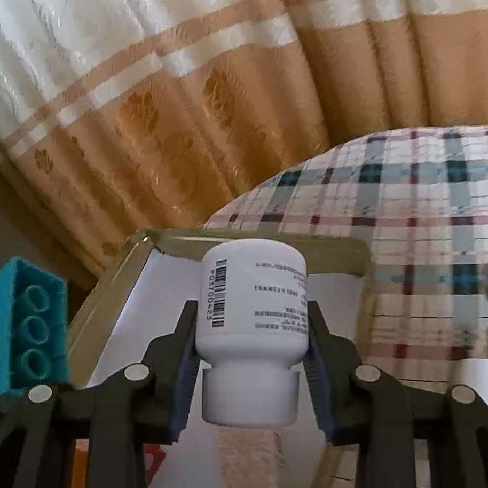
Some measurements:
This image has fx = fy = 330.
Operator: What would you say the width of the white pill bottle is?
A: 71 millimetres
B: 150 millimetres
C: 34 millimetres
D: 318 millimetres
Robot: C: 34 millimetres
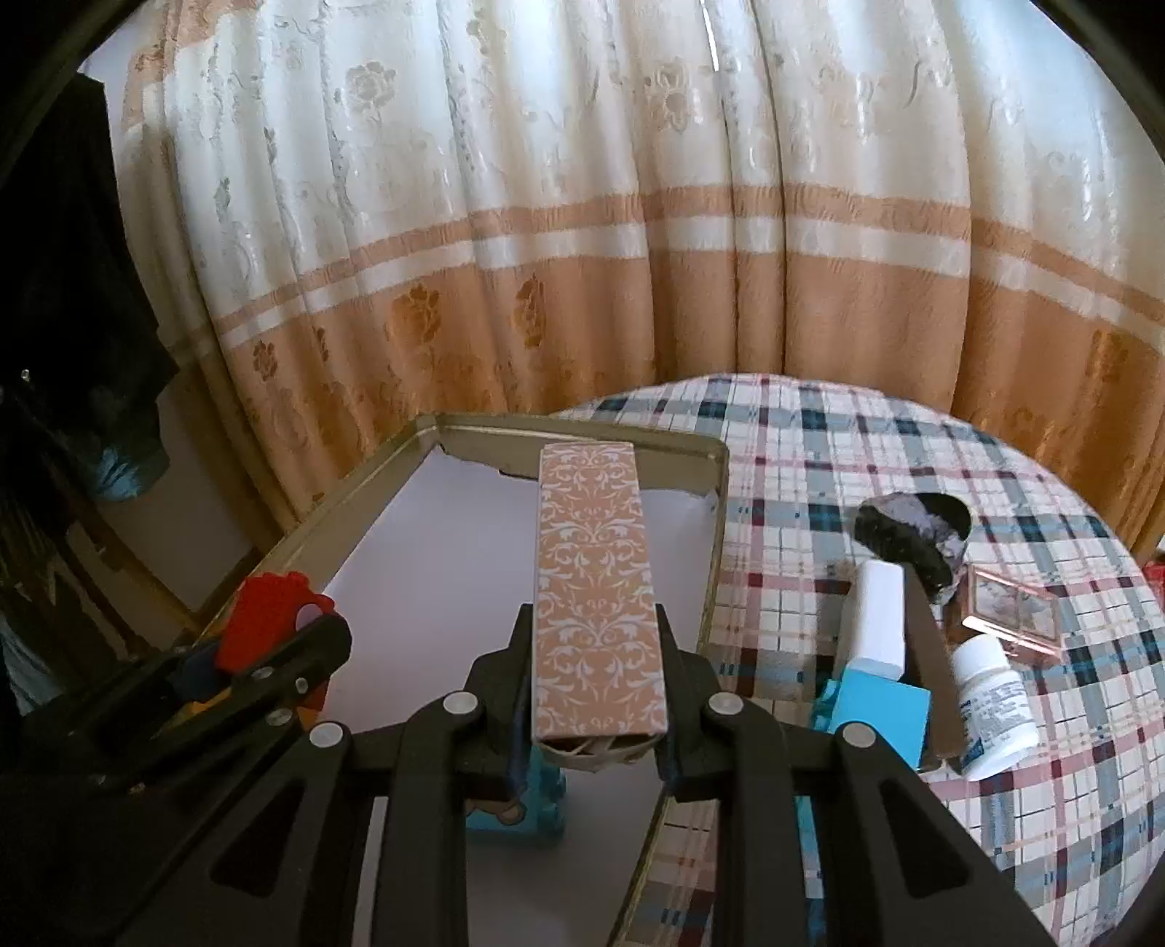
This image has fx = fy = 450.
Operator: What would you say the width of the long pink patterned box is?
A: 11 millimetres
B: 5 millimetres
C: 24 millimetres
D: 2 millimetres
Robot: C: 24 millimetres
